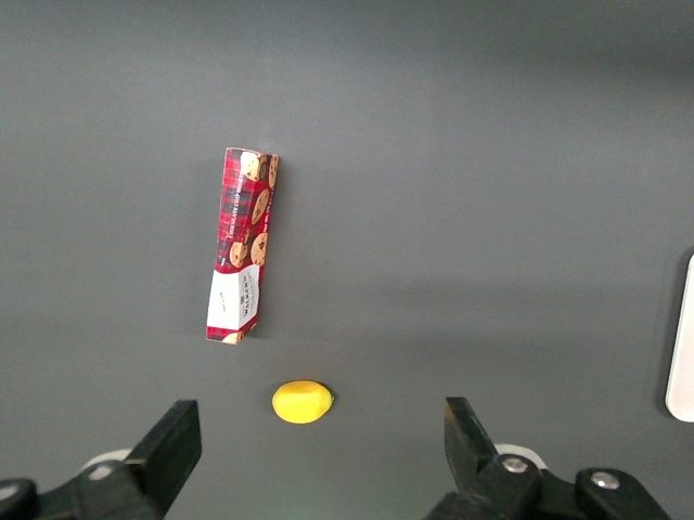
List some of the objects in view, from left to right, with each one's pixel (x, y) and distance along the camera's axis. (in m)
1. red cookie box: [248, 177], 0.461 m
2. yellow lemon: [298, 401], 0.562 m

